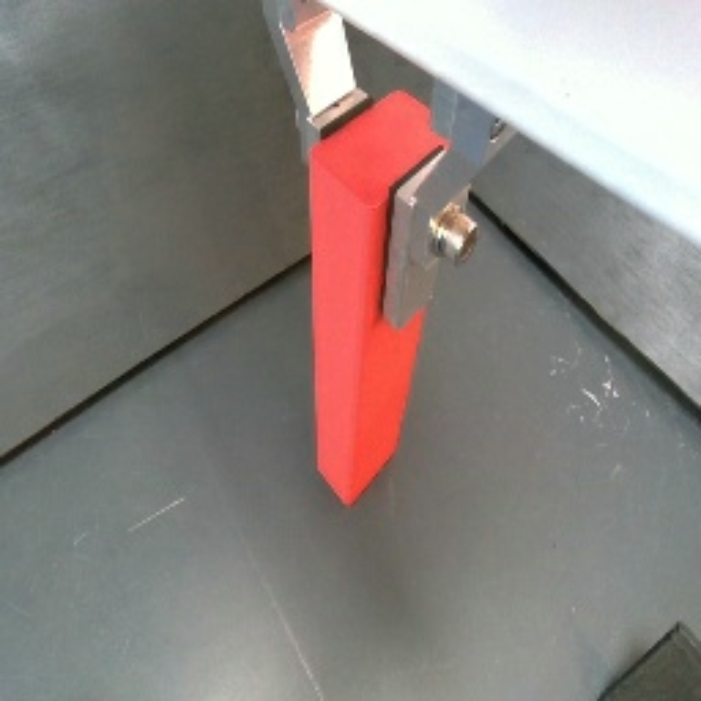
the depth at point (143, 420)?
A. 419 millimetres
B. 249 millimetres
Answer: B.
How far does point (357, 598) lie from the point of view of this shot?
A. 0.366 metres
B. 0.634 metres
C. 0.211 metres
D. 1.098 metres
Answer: C.
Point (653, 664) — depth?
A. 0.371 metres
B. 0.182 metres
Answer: B.
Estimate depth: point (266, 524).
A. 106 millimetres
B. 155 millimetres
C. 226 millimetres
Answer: C.
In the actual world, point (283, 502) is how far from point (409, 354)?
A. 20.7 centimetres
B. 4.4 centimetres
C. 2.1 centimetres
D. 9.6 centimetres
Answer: D.
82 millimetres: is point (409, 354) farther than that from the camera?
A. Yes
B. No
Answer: A.
